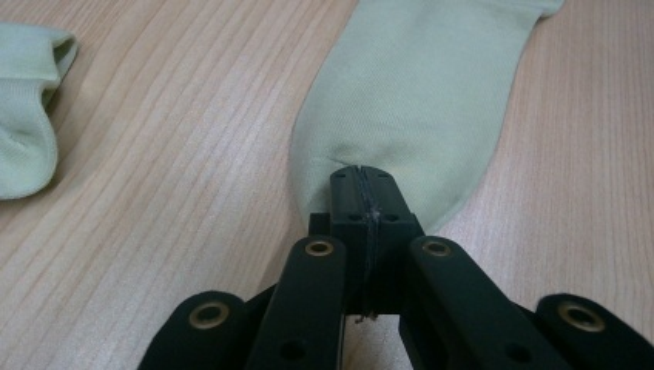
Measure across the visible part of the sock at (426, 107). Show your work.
Actual size ≈ 7.5 cm
Endpoints: (326, 61), (497, 140)
Size in the image = √((497 - 326)² + (140 - 61)²) = 188 px
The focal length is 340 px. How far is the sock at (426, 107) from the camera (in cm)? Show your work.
Depth = focal length · actual size / size in the image = 340 · 7.5 / 188 = 13.6 cm
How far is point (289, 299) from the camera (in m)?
0.057
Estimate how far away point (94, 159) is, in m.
0.116
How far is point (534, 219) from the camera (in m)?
0.117
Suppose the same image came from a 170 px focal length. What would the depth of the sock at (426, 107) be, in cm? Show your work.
Depth = focal length · actual size / size in the image = 170 · 7.5 / 188 = 6.8 cm
